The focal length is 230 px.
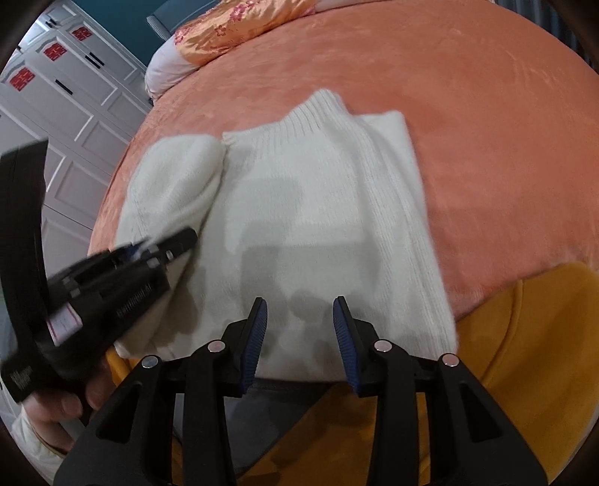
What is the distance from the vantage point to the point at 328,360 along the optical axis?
13.1 centimetres

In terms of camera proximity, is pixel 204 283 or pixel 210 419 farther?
pixel 204 283

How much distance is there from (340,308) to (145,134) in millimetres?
879

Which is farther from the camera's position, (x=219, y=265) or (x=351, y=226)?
(x=219, y=265)

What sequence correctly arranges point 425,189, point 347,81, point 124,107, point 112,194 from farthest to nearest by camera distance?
1. point 124,107
2. point 112,194
3. point 347,81
4. point 425,189

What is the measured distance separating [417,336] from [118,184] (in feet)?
2.584

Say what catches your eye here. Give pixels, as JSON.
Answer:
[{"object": "yellow cushion", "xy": [524, 354]}]

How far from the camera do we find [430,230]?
0.143 meters

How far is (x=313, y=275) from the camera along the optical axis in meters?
0.148

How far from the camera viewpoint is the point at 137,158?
0.529 m

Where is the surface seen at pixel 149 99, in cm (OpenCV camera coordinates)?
(-134.5, -129.3, 144.3)

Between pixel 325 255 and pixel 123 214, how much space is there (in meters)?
0.179

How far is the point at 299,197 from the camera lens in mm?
172

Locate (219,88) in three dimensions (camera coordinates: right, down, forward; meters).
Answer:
(-0.199, -0.384, 0.452)

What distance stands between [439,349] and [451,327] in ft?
0.045

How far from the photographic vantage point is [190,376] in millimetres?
58

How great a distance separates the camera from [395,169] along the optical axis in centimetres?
14.6

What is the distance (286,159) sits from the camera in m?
0.193
